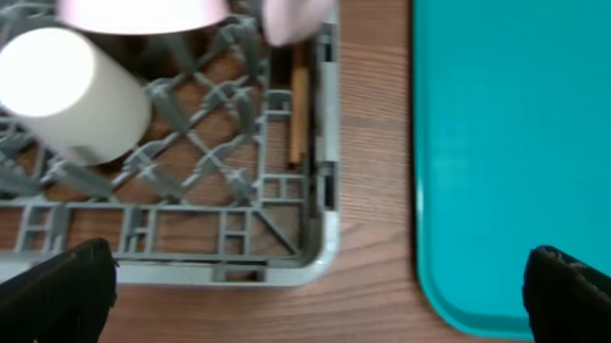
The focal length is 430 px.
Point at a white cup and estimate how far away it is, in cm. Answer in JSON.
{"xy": [62, 98], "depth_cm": 24.1}
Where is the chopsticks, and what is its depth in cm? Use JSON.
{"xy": [298, 114], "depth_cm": 34.2}
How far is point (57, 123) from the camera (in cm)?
24.6
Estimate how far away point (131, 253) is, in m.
0.305
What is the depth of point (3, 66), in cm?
24.1
